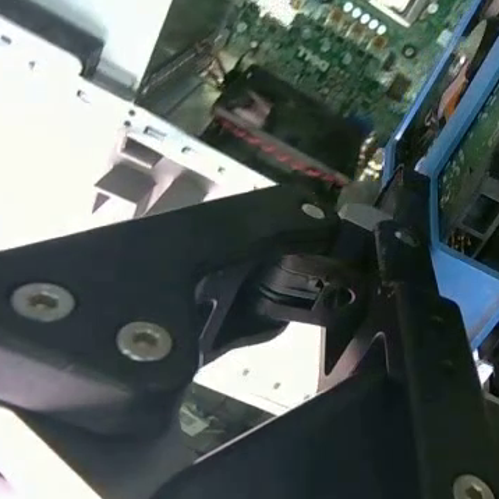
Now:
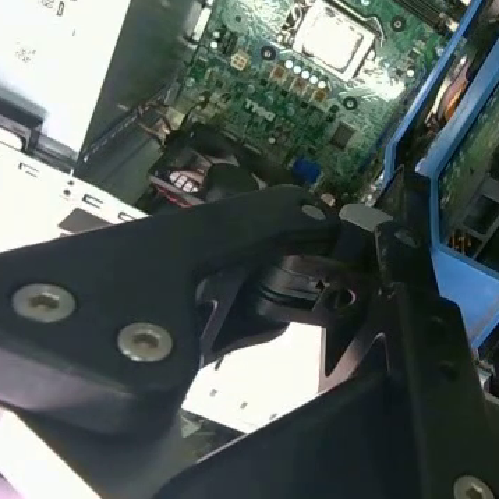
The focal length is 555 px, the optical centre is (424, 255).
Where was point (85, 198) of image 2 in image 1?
[147, 131]
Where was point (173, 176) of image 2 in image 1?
[237, 111]
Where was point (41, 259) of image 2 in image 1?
on the gripper
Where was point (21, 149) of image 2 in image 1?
[81, 74]
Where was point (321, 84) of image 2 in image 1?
[380, 29]
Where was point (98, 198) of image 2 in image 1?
[160, 131]
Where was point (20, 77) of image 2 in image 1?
out of view
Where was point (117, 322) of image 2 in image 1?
on the gripper
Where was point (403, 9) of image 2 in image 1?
out of view
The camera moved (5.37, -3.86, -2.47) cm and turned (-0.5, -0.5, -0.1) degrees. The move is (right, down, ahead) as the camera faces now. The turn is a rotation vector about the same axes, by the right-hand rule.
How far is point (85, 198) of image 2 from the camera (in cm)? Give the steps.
Same point in image 1: (147, 131)
Lens distortion: small
Without the rotation = (147, 131) rotated by (0.5, 0.5, 0.1) degrees = (153, 126)
Shift in y = 126 - 198 = -72 px
Pixels from centre = 126 - 255 = -129 px
Depth = (focal length * move down - pixels from centre * move ahead) / shift = (555 * (-3.86) - (-129) * (-2.47)) / (-72) = (-2142.3 - 318.63) / (-72) = -2460.93 / (-72) = 34.2 cm
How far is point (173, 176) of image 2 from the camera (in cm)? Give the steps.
Same point in image 1: (237, 111)
Lens distortion: small
Without the rotation = (237, 111) rotated by (0.5, 0.5, 0.1) degrees = (242, 106)
Shift in y = 106 - 176 = -70 px
Pixels from centre = 106 - 255 = -149 px
Depth = (focal length * move down - pixels from centre * move ahead) / shift = (555 * (-3.86) - (-149) * (-2.47)) / (-70) = (-2142.3 - 368.03) / (-70) = -2510.33 / (-70) = 35.9 cm
